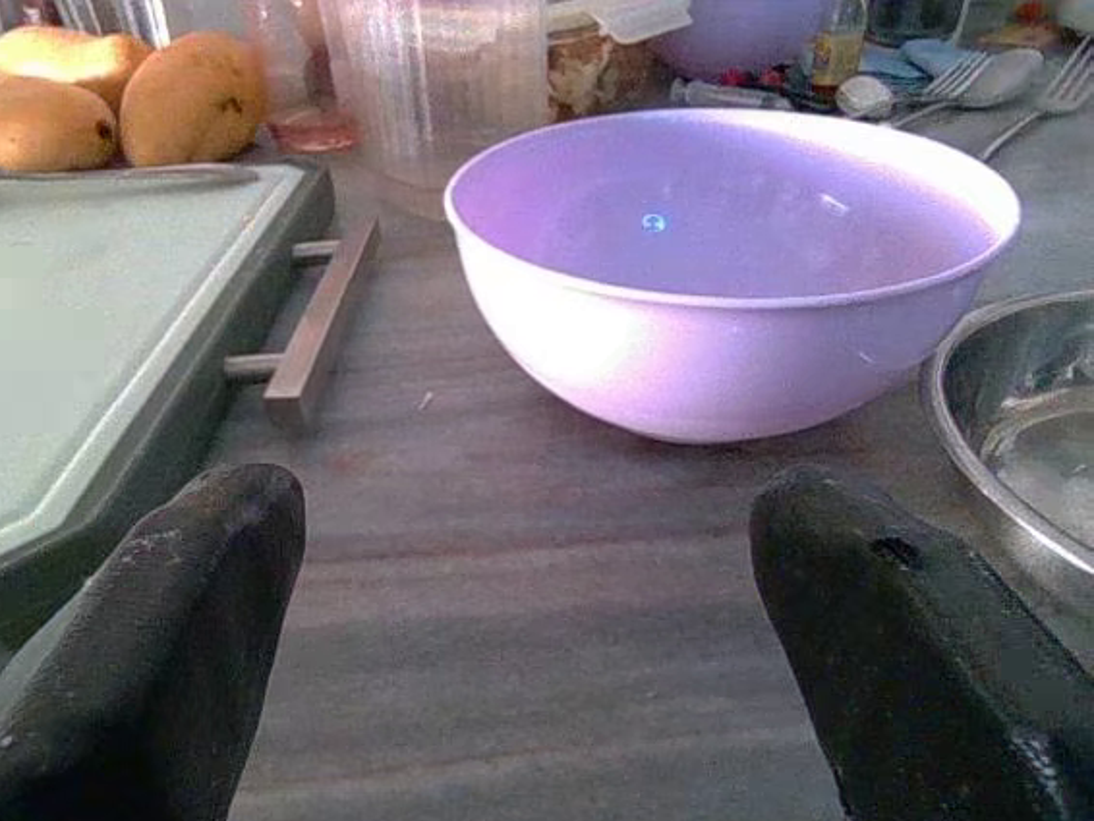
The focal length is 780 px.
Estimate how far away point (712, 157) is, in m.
0.25
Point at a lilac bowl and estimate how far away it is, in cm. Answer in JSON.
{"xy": [704, 275], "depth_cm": 25.2}
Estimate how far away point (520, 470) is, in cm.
21.1
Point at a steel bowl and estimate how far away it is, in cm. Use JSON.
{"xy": [1009, 377], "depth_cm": 19.8}
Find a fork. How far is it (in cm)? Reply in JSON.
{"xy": [1069, 87], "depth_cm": 43.2}
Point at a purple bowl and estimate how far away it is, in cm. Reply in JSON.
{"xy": [731, 47], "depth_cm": 48.4}
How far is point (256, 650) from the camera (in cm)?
8.2
